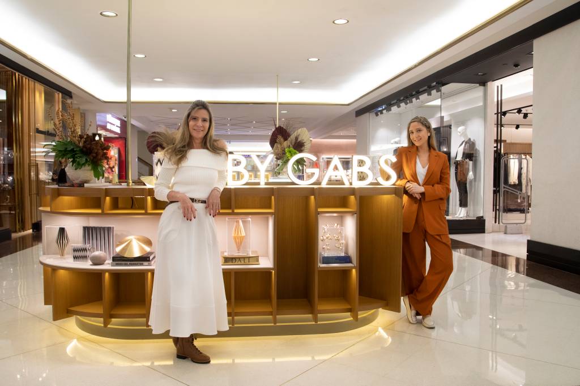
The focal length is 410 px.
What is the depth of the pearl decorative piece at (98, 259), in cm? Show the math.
Edge pixels: (89, 258), (107, 258)
Actual size ~ 13.5 cm
Size in pixels = 107 - 89 = 18 px
Depth = focal length * actual size / size in pixels = 410 * 13.5 / 18 = 307.5 cm
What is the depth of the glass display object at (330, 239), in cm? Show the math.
Edge pixels: (332, 223), (332, 255)
Actual size ~ 26.8 cm
Size in pixels = 255 - 223 = 32 px
Depth = focal length * actual size / size in pixels = 410 * 26.8 / 32 = 343.4 cm
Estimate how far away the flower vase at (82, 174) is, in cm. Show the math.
Edge pixels: (66, 173), (93, 173)
Actual size ~ 21.7 cm
Size in pixels = 93 - 66 = 27 px
Depth = focal length * actual size / size in pixels = 410 * 21.7 / 27 = 329.5 cm
